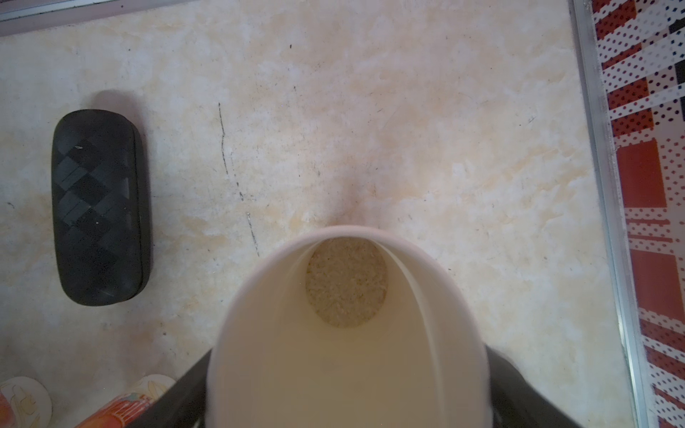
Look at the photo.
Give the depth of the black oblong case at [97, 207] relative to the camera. Its depth is about 206 mm.
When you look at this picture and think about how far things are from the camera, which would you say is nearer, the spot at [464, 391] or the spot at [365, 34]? Should be the spot at [464, 391].
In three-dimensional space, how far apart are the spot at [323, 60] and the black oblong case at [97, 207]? About 238 mm, straight-line.
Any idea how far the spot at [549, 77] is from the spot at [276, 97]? My estimate is 275 mm.
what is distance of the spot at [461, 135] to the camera It's about 240 mm away.
